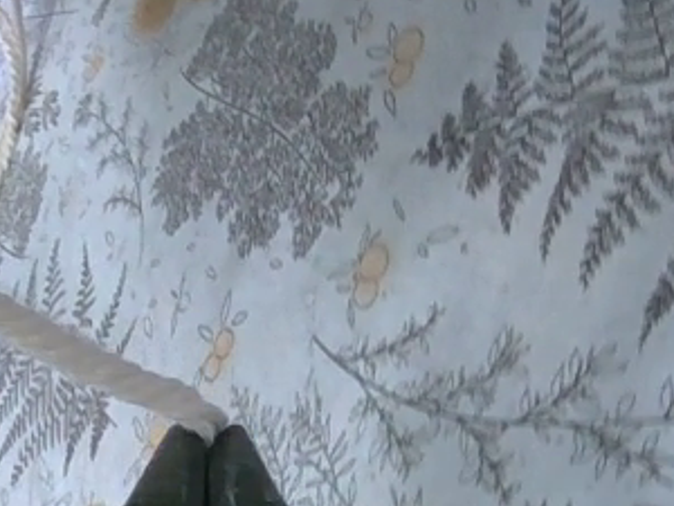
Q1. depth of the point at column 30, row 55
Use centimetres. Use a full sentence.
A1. The z-distance from the camera to the point at column 30, row 55 is 52 centimeters.

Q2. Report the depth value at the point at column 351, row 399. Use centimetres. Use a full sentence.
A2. The point at column 351, row 399 is at a depth of 23 centimeters.

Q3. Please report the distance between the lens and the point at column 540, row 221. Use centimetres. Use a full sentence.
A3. Relative to the camera, the point at column 540, row 221 sits at a depth of 21 centimeters.

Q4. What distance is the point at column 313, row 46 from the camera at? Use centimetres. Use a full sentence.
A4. Relative to the camera, the point at column 313, row 46 sits at a depth of 30 centimeters.

